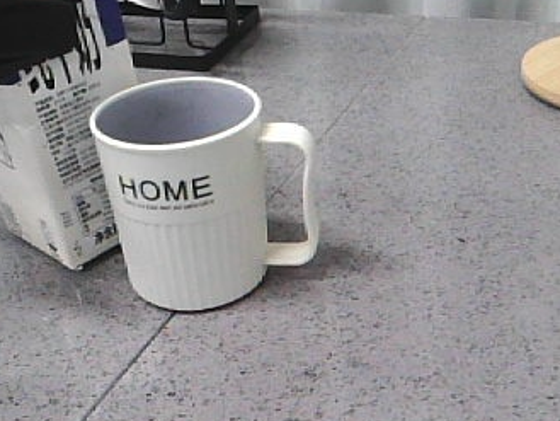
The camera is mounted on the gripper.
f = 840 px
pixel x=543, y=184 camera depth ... 511 millimetres
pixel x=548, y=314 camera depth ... 406 millimetres
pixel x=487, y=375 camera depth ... 373 millimetres
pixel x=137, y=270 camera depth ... 427 millimetres
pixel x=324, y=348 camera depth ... 396 millimetres
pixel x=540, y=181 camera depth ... 513 millimetres
